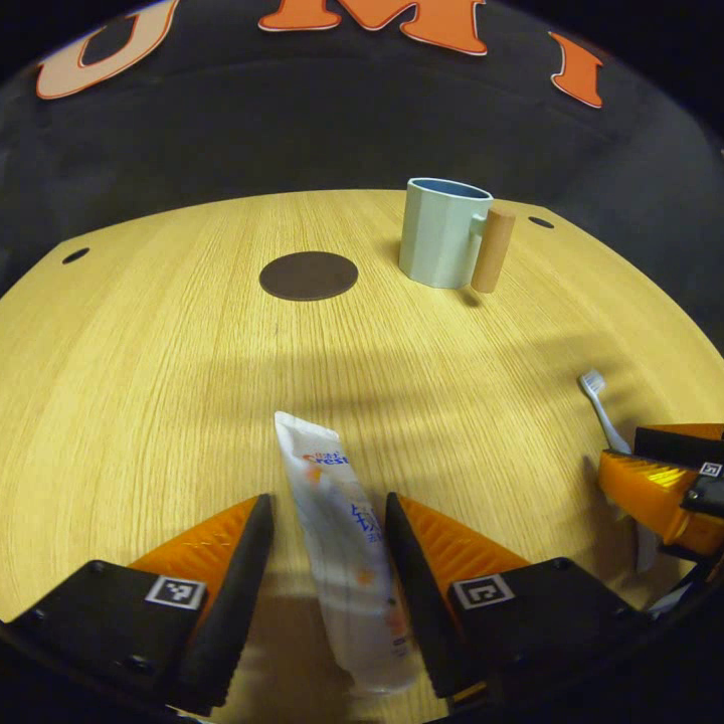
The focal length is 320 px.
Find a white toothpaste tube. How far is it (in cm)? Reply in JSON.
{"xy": [341, 543], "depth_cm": 12.1}
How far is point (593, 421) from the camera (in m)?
0.178
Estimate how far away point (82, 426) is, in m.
0.184
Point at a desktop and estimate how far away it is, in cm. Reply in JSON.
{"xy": [105, 382], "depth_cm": 21.2}
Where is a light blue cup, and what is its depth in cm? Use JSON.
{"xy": [438, 234], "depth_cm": 24.2}
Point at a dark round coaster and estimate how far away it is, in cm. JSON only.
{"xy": [307, 276], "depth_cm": 29.5}
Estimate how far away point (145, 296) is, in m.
0.290
